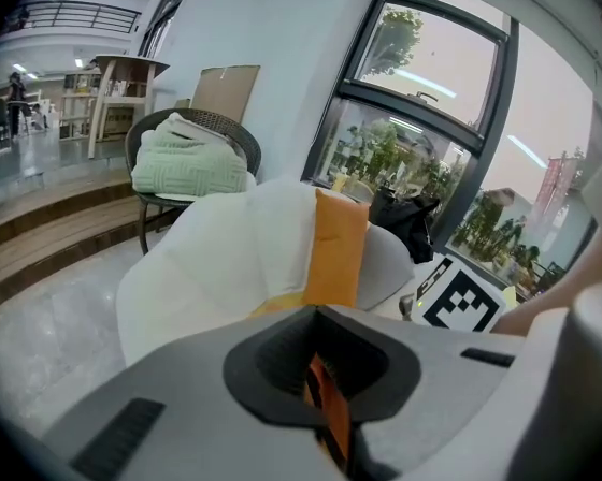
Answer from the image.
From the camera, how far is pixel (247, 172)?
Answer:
about 60.0 centimeters
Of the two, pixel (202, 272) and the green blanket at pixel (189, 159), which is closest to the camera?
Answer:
pixel (202, 272)
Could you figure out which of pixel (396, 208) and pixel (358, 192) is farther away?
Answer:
pixel (358, 192)
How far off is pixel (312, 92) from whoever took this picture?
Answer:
about 58.8 centimeters
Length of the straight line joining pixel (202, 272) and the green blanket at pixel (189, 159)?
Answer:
about 34.4 centimeters
